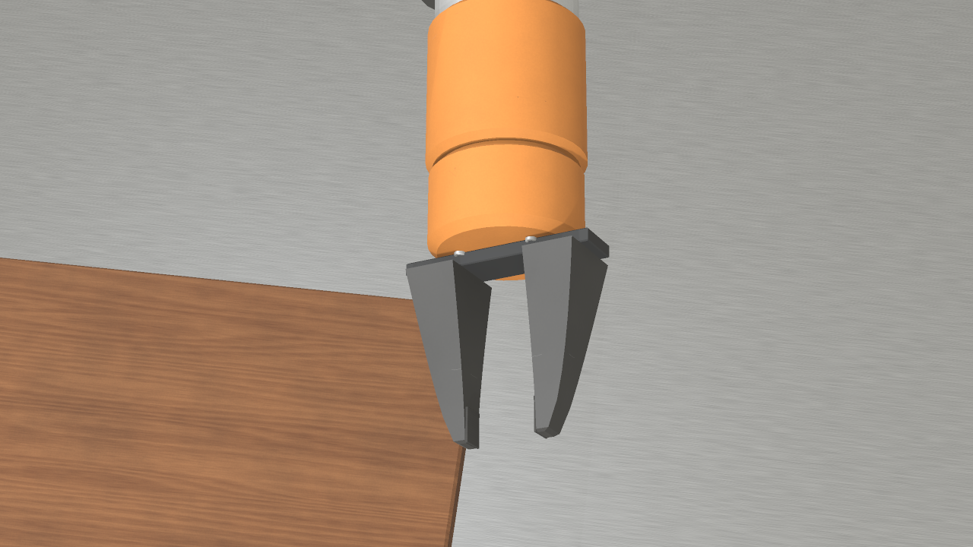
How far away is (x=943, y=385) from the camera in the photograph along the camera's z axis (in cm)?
186.1

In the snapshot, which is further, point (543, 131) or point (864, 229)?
point (864, 229)

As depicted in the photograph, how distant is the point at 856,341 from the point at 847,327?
0.018m

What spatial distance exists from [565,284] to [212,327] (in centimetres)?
45.2

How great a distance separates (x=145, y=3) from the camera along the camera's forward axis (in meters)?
2.135

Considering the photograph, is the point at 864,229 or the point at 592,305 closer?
the point at 592,305

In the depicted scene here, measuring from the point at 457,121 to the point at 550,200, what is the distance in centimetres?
5.4

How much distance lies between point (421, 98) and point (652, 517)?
21.57 inches

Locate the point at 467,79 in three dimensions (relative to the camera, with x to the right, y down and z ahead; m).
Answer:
(-0.008, -0.083, 0.810)

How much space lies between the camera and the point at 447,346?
0.798 metres

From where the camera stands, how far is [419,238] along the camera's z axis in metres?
1.960

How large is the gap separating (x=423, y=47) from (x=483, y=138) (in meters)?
1.313

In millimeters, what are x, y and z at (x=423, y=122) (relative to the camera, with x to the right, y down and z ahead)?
(-68, -162, 2041)

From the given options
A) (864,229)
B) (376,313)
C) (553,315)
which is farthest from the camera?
(864,229)

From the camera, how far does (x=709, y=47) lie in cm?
209.1

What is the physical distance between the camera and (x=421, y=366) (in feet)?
3.815

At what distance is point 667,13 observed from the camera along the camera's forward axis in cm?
211.8

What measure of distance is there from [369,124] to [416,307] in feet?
4.096

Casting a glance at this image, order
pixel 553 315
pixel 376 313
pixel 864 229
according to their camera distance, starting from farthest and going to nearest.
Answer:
pixel 864 229
pixel 376 313
pixel 553 315

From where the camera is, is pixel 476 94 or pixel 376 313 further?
pixel 376 313

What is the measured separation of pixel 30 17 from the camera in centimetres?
212.6

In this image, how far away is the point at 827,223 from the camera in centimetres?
196.4

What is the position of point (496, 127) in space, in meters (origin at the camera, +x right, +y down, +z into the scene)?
(0.004, -0.061, 0.797)
